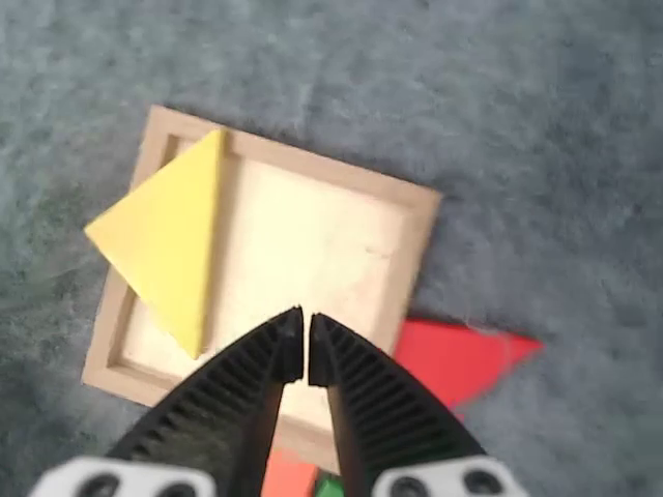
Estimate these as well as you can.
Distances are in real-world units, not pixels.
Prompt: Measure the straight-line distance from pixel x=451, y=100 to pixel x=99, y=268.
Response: 168 millimeters

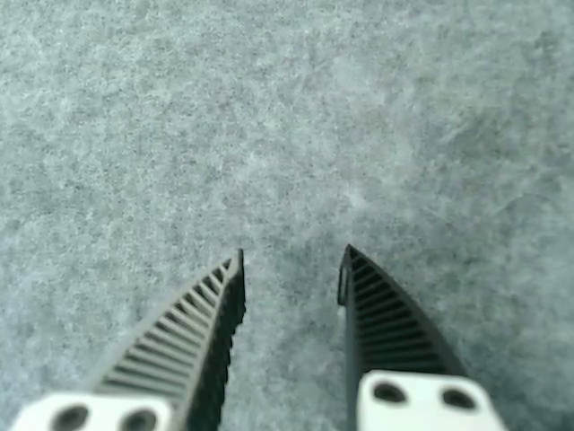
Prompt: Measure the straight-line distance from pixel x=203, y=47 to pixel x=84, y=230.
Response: 81 millimeters

